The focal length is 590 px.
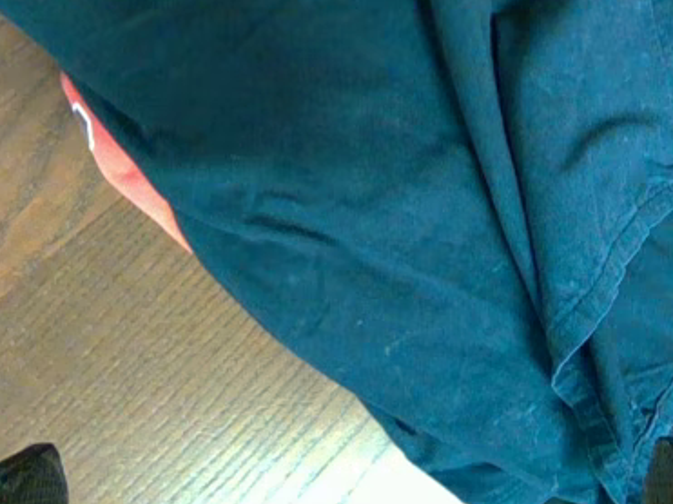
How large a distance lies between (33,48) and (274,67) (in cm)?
10.9

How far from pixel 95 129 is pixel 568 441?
23.0cm

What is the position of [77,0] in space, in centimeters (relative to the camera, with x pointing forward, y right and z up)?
(22.6, -9.7, 9.4)

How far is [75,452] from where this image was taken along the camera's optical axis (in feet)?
0.802

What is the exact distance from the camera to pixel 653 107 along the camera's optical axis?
23.8cm

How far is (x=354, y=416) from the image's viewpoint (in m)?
0.254

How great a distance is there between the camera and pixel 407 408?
0.231 m

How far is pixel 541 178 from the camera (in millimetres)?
214

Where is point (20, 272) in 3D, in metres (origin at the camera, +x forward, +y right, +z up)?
(0.247, -0.131, -0.009)

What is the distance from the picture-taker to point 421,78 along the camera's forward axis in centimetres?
22.6

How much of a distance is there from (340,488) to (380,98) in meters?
0.164

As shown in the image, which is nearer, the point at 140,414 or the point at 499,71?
the point at 499,71

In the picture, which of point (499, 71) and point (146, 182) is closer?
point (499, 71)

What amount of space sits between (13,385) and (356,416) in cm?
14.4

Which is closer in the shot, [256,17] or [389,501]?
[256,17]

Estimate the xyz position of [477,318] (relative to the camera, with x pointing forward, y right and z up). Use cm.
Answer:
(22.8, 5.5, -2.6)

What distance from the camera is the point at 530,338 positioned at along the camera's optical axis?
0.229m

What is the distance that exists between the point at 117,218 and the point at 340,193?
0.325 ft

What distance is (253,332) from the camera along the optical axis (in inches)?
9.95

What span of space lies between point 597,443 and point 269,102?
0.580ft

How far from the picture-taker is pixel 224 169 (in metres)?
0.219
